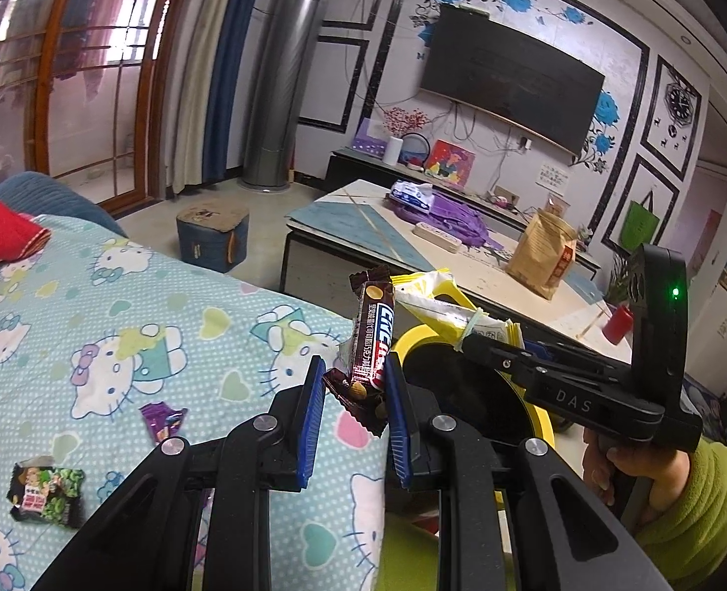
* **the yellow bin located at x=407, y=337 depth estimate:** 38 centimeters.
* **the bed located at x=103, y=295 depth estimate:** 25 centimeters.
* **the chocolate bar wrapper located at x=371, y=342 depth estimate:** 12 centimeters.
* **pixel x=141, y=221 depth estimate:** 141 centimeters.
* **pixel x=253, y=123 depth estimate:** 192 centimeters.
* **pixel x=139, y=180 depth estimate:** 153 centimeters.
